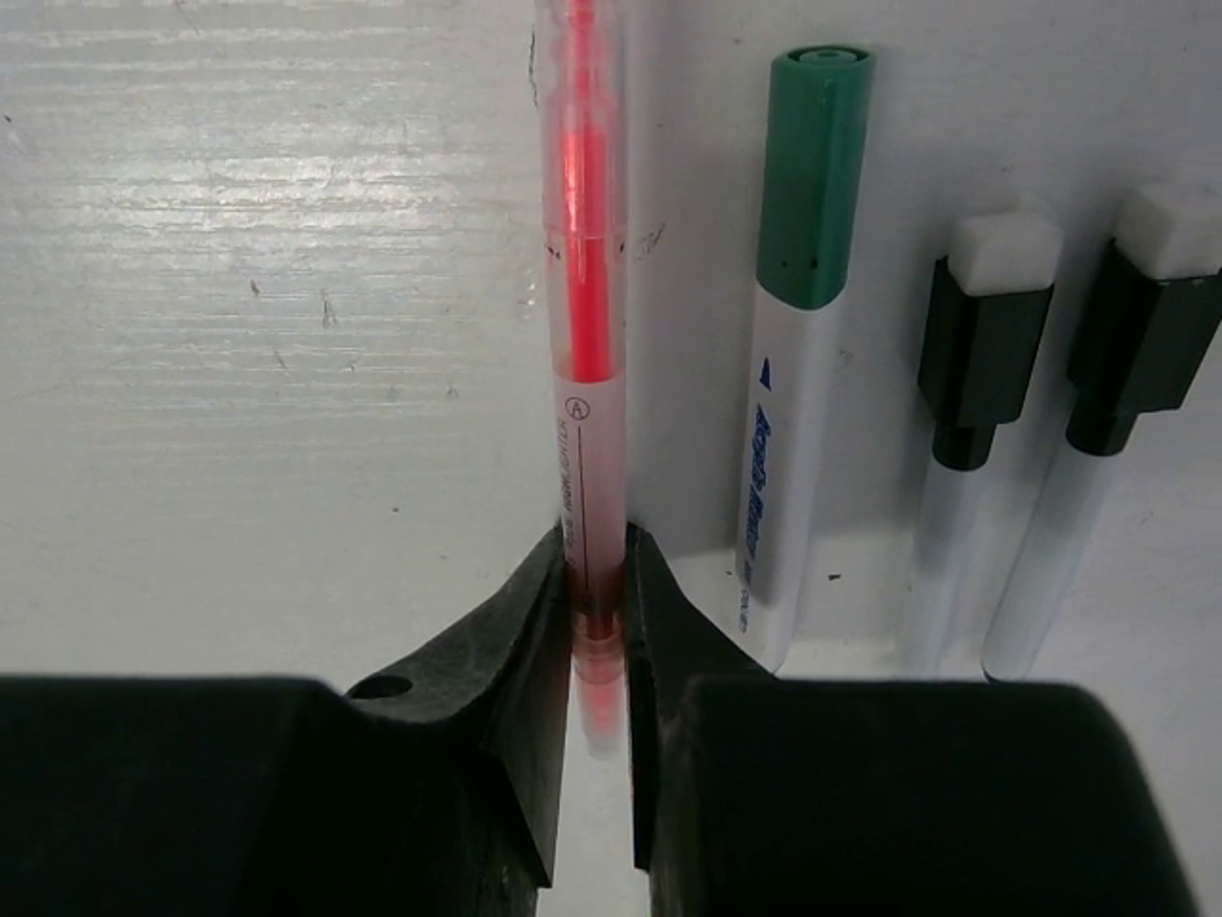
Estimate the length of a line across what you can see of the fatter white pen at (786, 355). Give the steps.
True size ≈ 1.2 cm
Edge pixels: (752, 352), (832, 360)
Size in the image = sqrt((832 - 752)^2 + (360 - 352)^2) = 80 px
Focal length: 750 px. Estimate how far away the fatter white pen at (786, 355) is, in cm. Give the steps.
Depth = focal length * true size / size in the image = 750 * 1.2 / 80 = 11.2 cm
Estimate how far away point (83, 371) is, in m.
0.122
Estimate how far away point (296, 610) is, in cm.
16.3
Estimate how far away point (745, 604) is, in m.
0.148
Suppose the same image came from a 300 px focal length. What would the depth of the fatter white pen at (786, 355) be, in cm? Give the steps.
Depth = focal length * true size / size in the image = 300 * 1.2 / 80 = 4.5 cm
